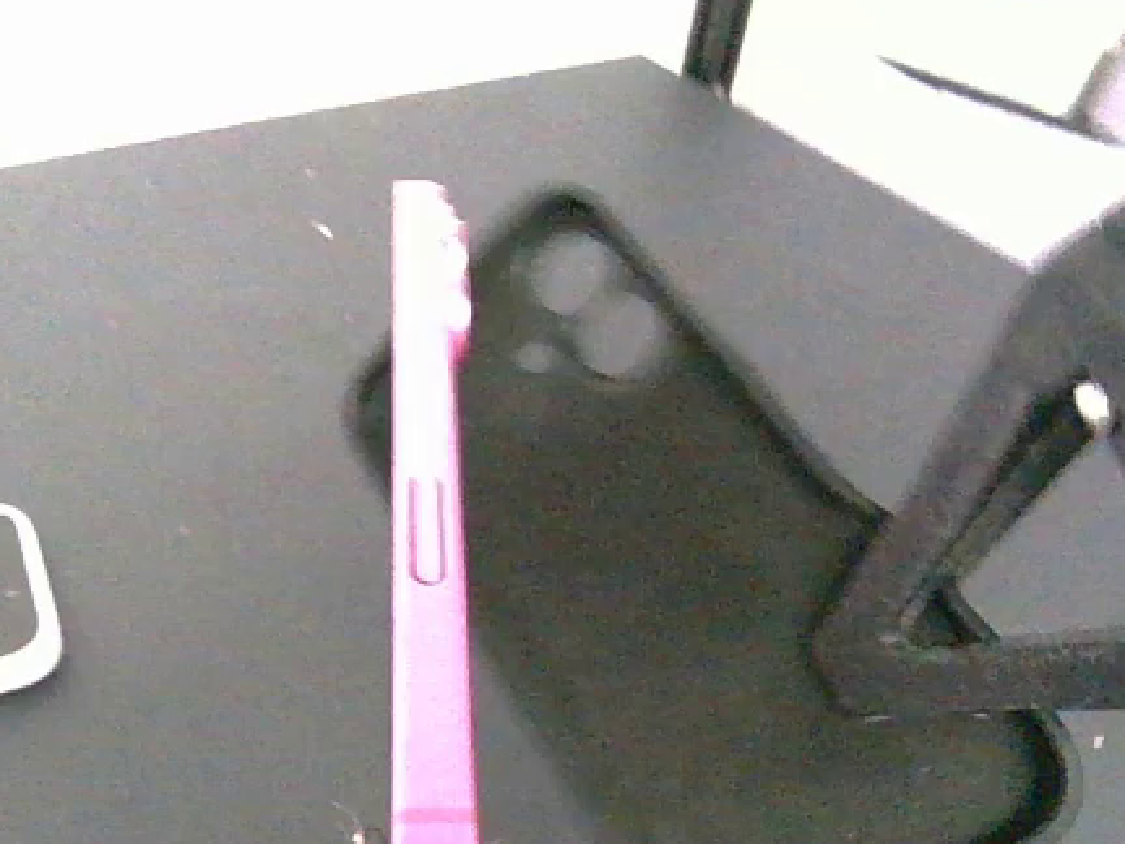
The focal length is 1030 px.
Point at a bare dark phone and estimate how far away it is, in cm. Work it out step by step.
Pixel: (662, 535)
Edge pixels: (540, 730), (841, 480)
Size in pixels = sqrt((841 - 540)^2 + (730 - 480)^2) = 391 px
Real size ≈ 7.4 cm
Distance = focal length * real size / size in pixels = 1030 * 7.4 / 391 = 19.5 cm
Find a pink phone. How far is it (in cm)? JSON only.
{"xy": [436, 782], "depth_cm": 8.9}
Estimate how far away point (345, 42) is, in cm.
60.8
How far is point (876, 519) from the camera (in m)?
0.175
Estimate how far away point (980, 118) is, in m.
0.588
